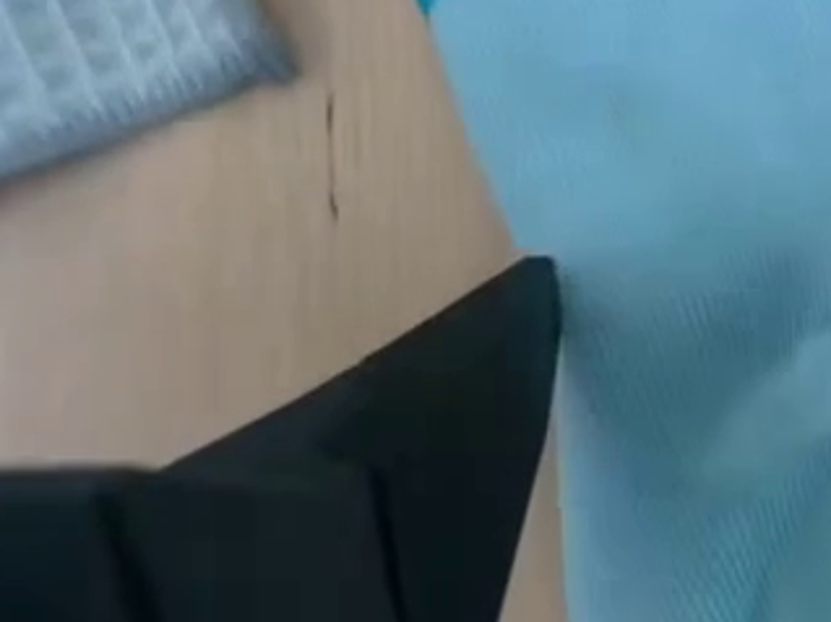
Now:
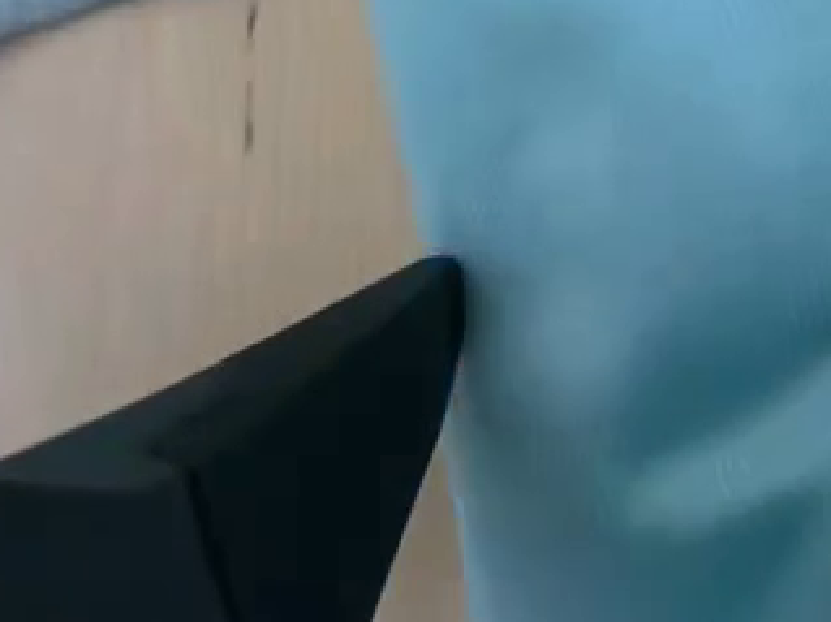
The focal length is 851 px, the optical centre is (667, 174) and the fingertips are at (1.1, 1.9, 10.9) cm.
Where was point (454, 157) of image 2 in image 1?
[530, 191]
